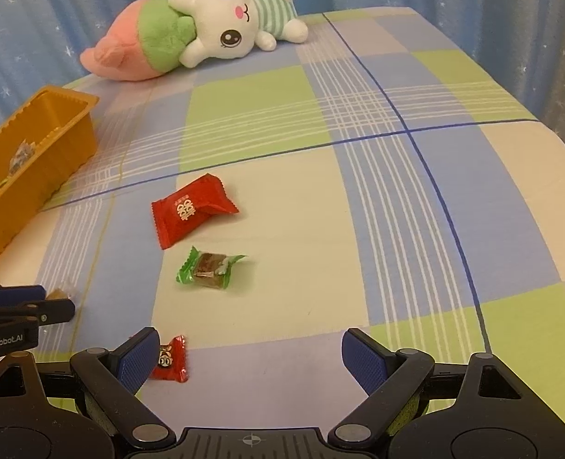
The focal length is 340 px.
Operator: dist the orange tray at column 16, row 185 to the small red candy at column 171, row 358? Report lengths in centimetres.
Robot: 26.5
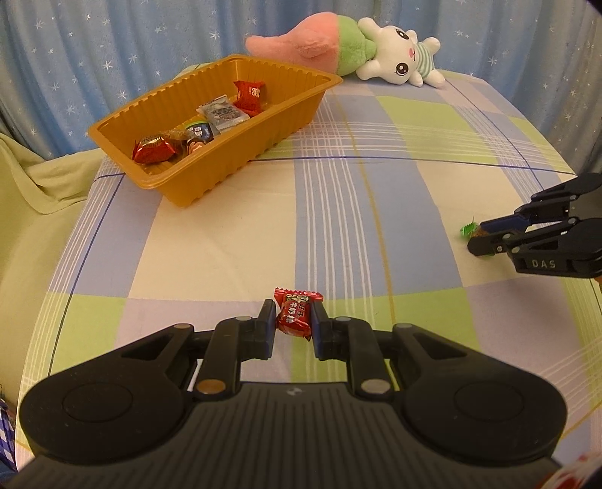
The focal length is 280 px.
Operator: dist the red candy at column 295, row 315 to the soft plaid-clothed worktop at column 338, row 226? Report lengths in centimetres.
Robot: 12.2
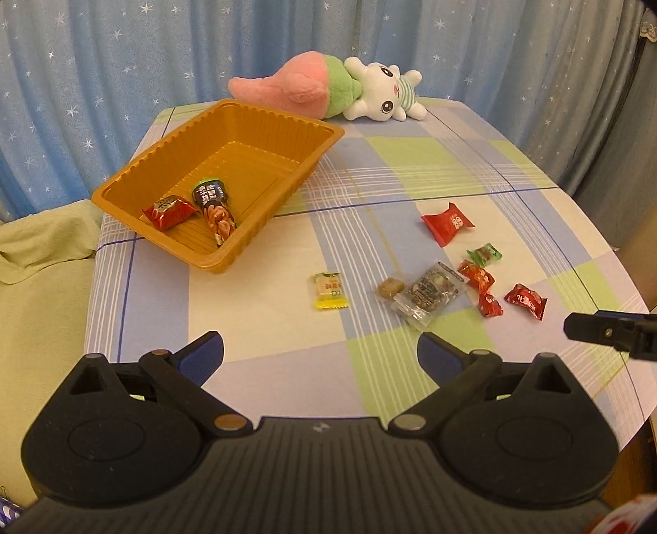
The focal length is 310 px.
Operator: dist the dark cone-shaped snack bag at column 214, row 206 to the plush toy at column 329, row 93? Report lengths in centimetres.
Robot: 29.4
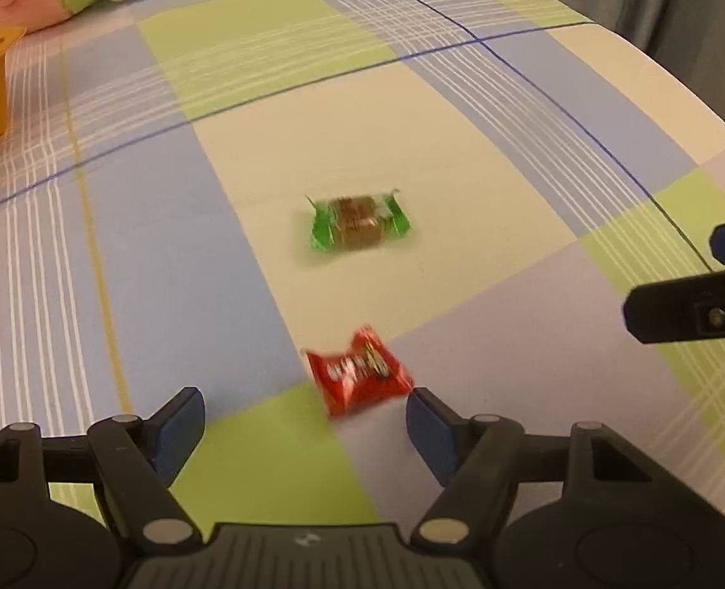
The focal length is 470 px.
Operator: dist the spot at pixel column 232, row 338 to the green-wrapped candy at column 358, row 222? Report lengths in centimetres.
Robot: 7.1
